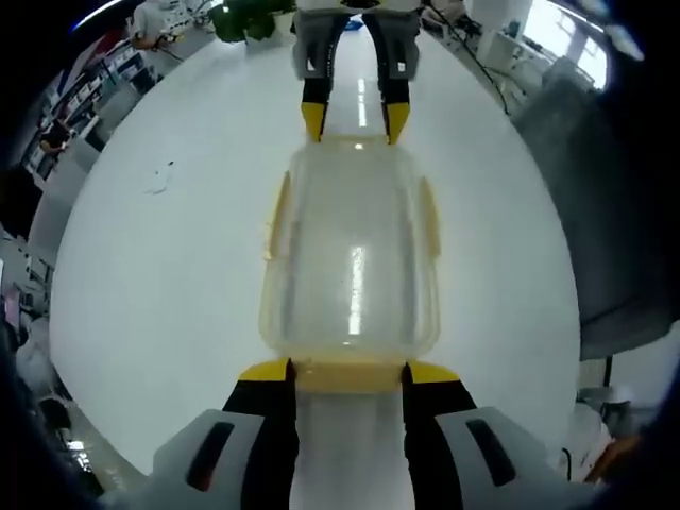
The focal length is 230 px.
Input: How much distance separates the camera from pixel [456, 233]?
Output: approximately 206 mm
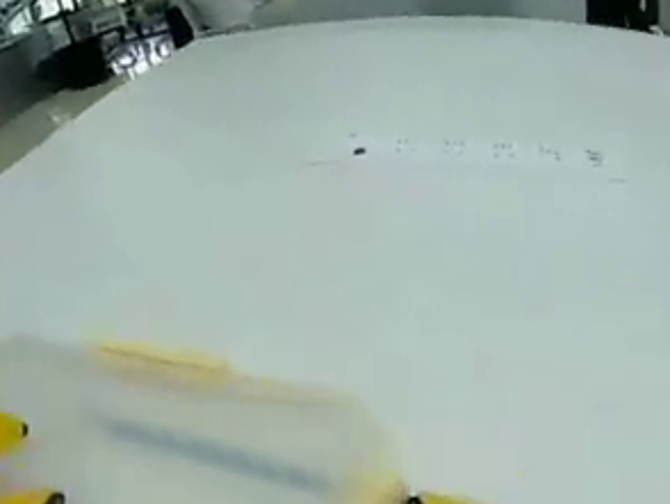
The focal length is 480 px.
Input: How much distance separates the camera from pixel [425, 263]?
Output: approximately 292 mm
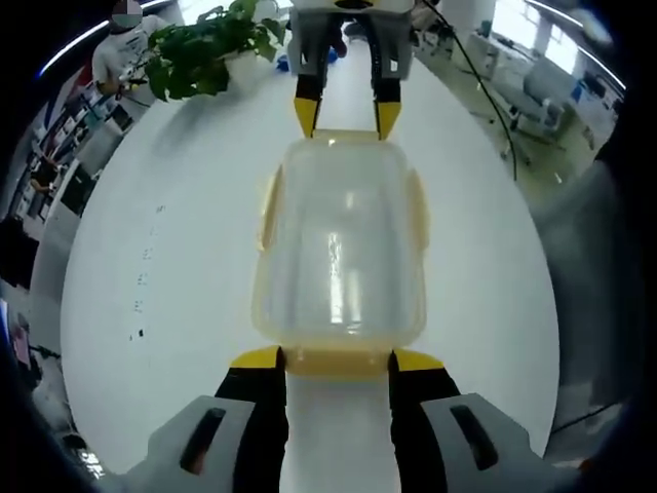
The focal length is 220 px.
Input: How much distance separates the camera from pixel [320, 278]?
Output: approximately 194 mm
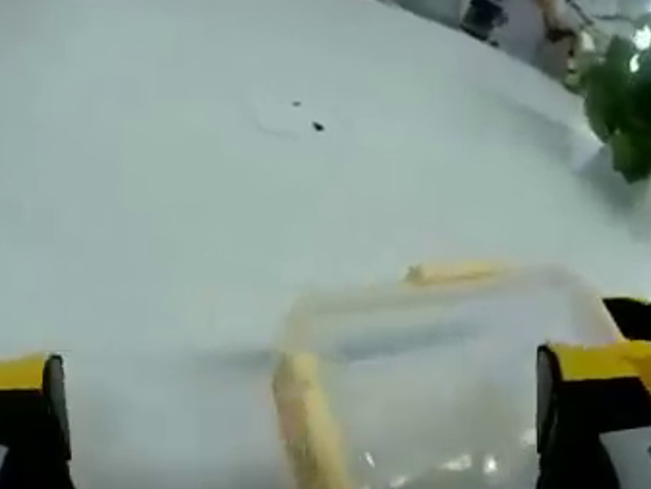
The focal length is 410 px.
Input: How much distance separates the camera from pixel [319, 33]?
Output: approximately 499 mm
